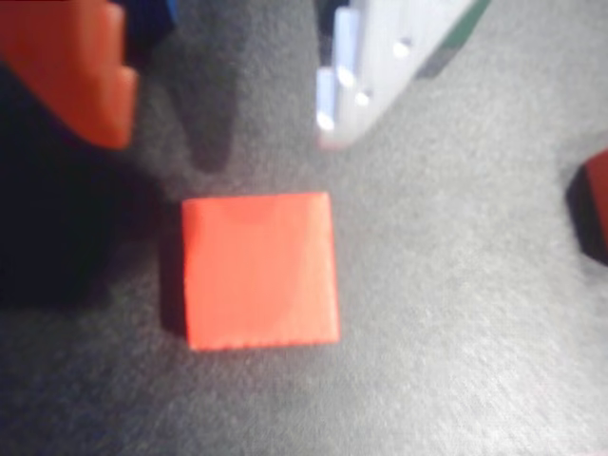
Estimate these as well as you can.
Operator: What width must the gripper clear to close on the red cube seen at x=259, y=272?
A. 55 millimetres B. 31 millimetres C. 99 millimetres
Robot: B. 31 millimetres
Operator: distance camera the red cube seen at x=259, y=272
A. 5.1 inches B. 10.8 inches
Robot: A. 5.1 inches
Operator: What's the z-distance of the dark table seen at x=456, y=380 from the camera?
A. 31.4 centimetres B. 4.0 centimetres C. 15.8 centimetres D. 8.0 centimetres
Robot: C. 15.8 centimetres
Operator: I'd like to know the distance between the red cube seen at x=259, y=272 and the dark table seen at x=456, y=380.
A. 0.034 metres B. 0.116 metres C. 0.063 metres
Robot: C. 0.063 metres
